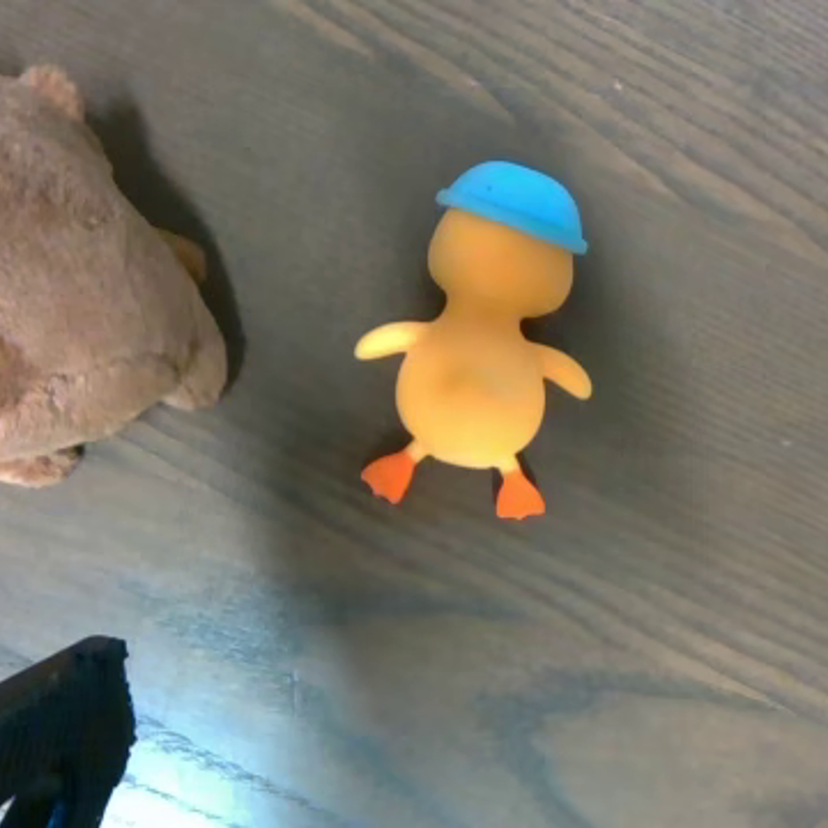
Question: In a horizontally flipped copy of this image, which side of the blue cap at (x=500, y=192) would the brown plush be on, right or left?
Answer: right

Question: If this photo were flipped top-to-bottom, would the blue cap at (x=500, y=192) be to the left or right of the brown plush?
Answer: right

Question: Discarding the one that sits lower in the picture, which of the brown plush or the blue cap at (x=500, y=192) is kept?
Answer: the blue cap

